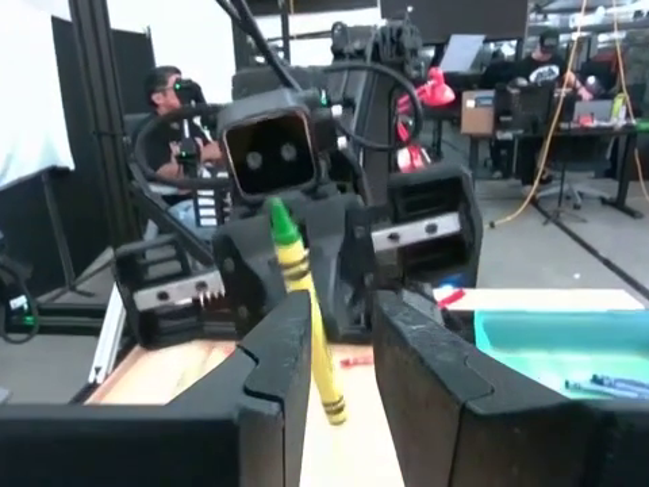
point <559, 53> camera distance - 3.83m
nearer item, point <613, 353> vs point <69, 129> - point <613, 353>
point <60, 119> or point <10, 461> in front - point <10, 461>
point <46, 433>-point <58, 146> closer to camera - point <46, 433>
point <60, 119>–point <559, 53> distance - 3.94m
